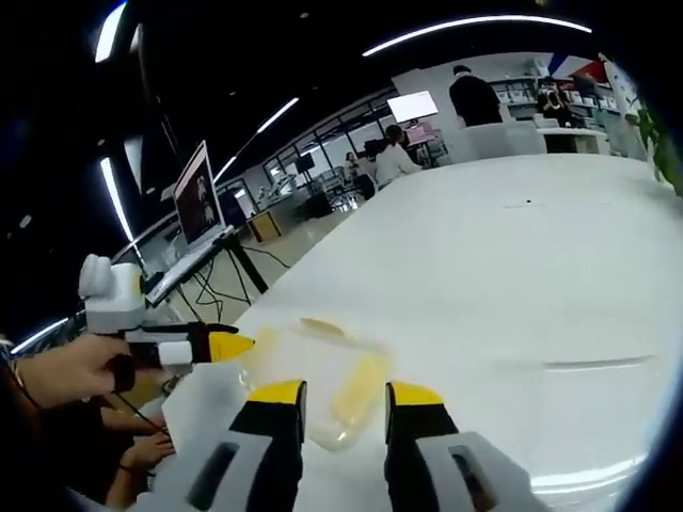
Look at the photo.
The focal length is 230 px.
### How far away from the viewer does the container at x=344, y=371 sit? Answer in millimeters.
203

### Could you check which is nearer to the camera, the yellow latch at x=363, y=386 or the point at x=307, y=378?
yellow latch at x=363, y=386

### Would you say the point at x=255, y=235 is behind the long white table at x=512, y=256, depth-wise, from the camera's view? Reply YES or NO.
YES

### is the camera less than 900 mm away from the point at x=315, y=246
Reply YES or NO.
YES

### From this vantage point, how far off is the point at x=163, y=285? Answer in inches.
14.5

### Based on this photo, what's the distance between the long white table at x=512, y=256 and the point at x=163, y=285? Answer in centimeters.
61.3

